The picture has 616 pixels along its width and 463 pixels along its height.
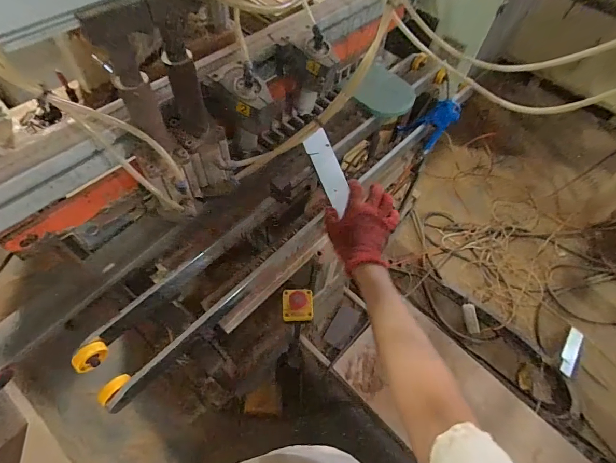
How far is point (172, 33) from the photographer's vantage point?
1.317 ft

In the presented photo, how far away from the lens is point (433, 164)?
2.051 m

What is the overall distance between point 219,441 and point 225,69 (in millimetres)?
1237

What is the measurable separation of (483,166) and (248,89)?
5.954ft

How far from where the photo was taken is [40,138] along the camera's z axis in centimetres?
44.3

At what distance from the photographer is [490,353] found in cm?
148.1

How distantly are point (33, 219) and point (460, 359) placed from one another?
3.980 ft

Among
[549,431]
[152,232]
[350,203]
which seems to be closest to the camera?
[350,203]

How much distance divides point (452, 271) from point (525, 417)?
2.471ft

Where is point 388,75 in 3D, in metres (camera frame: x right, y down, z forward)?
(0.210, -0.408, 0.921)

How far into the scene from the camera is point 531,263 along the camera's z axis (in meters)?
1.703

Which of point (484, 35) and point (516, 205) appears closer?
point (484, 35)

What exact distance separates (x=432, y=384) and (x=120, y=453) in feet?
4.290

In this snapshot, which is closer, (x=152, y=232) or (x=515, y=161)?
(x=152, y=232)

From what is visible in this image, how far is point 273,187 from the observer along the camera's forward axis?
0.722 m

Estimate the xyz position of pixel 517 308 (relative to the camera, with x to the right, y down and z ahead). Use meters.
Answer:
(0.928, 0.339, 1.562)

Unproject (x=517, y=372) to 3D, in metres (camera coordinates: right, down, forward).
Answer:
(0.853, 0.574, 1.435)

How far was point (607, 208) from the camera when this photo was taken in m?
1.610

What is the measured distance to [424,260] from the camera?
67.25 inches

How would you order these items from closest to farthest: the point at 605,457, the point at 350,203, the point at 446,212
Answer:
the point at 350,203
the point at 605,457
the point at 446,212

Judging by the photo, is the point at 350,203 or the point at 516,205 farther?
the point at 516,205

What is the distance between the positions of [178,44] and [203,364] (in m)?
1.203

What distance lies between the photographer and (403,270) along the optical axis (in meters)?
1.676
